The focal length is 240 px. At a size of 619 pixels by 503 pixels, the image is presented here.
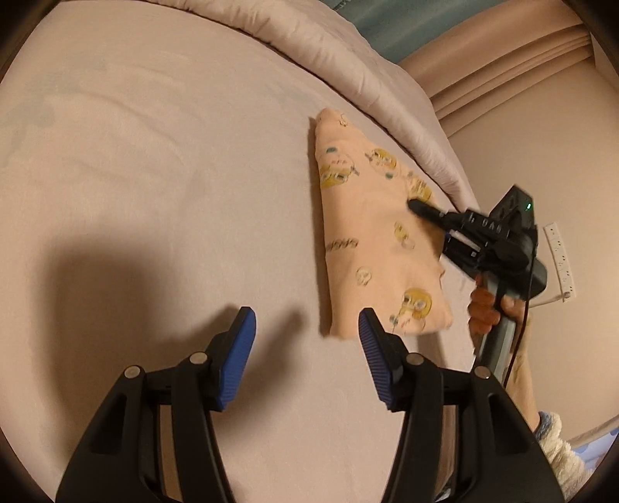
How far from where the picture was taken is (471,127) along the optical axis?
3.751ft

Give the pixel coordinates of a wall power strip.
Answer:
[559,256]

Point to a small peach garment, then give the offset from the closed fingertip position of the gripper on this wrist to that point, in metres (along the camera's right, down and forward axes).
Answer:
(371, 240), offset (0.049, -0.045, 0.053)

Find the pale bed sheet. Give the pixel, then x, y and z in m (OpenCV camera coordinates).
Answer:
(154,173), at (-0.091, -0.047, 0.112)

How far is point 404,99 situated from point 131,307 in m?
0.735

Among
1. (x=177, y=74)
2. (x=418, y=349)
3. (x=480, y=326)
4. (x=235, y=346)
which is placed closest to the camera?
(x=235, y=346)

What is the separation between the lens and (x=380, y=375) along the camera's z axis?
7.8 centimetres

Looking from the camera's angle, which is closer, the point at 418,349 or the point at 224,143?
the point at 224,143

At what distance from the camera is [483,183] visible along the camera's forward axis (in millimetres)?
1094

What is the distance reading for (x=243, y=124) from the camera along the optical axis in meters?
0.175

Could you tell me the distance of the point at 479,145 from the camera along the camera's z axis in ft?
3.620

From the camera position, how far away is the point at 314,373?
0.135m

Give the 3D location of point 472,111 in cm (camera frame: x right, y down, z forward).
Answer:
(104.4, -90.7, 105.1)

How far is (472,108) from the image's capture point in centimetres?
103.3

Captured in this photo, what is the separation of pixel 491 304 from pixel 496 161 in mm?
1395

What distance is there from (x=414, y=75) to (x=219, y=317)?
138.1 cm

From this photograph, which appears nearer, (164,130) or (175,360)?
(175,360)

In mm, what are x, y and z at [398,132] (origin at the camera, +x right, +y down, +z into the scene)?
(183, -250, 423)

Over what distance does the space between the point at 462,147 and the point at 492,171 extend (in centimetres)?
27.9

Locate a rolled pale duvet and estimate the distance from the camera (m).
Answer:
[347, 57], 0.301 m

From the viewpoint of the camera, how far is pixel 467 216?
185 millimetres
